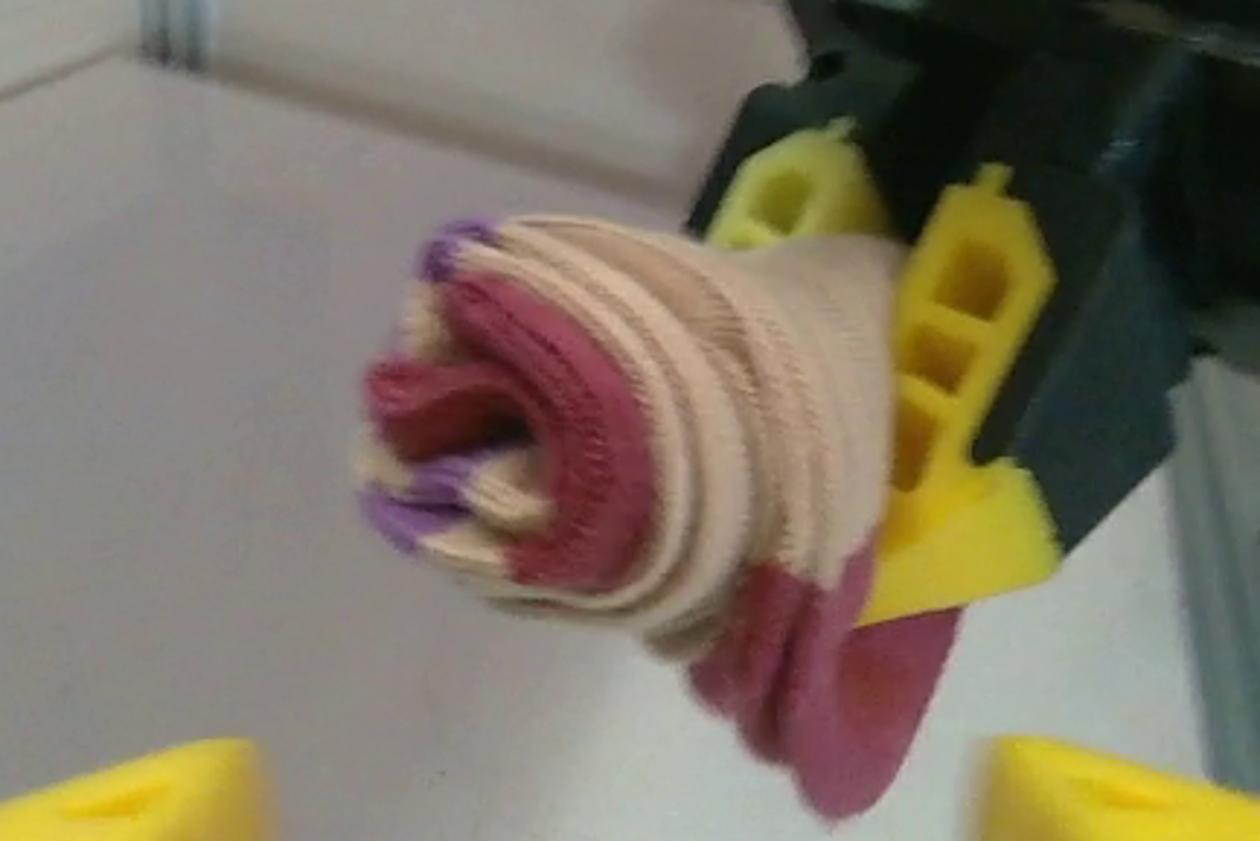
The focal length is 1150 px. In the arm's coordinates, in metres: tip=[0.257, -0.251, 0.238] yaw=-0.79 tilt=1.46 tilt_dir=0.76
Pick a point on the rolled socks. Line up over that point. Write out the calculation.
Rolled socks: at (612, 420)
Where the gripper would land: below the picture
Gap right in the picture ≈ -0.002 m
Gap up in the picture ≈ 0.033 m
Picture right, in the arm's axes = (cos(yaw), sin(yaw)) = (cos(-0.79), sin(-0.79)) = (0.704, -0.710)
Picture up, in the arm's axes = (-sin(yaw), cos(yaw)) = (0.710, 0.704)
Move = gap right · picture right + gap up · picture up = -0.002 · (0.704, -0.710) + 0.033 · (0.710, 0.704) = (0.022, 0.025) m
New position = tip + move = (0.257, -0.251) + (0.022, 0.025) = (0.279, -0.226) m
Distance to move = √(0.022² + 0.025²) = 0.033 m
Lined up before the move (within 0.02 m)? 0.033 ≥ 0.02, so no
